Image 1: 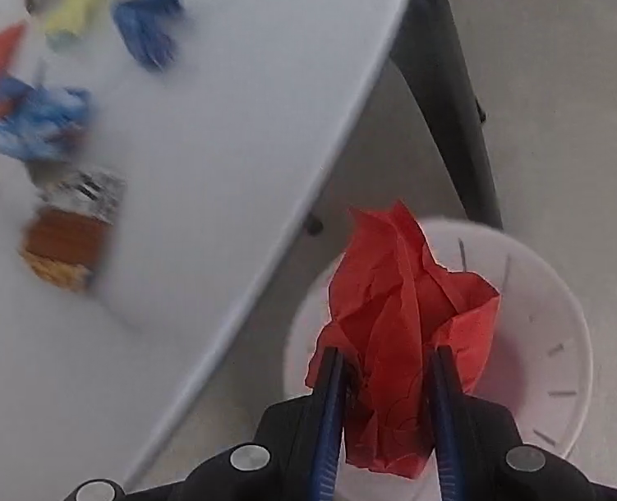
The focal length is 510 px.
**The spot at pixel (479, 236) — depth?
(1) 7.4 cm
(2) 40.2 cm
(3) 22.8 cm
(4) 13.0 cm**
(2)

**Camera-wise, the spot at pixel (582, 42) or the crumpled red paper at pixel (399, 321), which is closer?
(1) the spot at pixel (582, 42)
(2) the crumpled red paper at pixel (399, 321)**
(2)

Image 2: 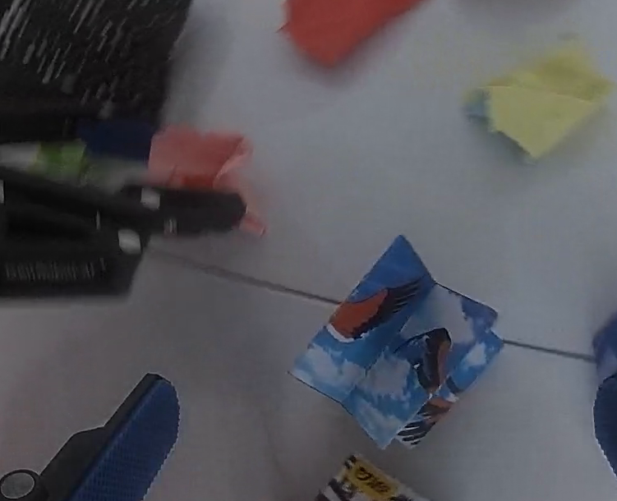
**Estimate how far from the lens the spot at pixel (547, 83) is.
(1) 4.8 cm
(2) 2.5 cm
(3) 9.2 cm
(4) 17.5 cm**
(4)

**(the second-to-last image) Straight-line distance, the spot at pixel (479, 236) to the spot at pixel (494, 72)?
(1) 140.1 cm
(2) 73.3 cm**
(2)

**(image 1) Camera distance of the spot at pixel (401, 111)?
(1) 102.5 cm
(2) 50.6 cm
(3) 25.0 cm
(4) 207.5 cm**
(1)

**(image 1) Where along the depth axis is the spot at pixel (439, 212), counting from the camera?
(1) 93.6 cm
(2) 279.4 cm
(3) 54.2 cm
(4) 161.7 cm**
(1)

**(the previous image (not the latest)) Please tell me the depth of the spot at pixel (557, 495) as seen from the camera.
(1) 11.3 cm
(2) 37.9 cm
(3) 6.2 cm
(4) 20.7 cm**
(3)

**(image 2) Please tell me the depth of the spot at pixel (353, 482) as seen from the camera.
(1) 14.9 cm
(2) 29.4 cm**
(1)

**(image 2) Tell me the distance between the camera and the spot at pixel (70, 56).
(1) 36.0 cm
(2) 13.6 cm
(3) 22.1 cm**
(3)

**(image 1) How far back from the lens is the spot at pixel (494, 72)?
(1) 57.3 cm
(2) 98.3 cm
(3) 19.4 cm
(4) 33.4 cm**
(2)

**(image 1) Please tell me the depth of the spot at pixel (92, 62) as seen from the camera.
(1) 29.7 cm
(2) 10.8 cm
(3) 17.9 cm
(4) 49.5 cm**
(1)

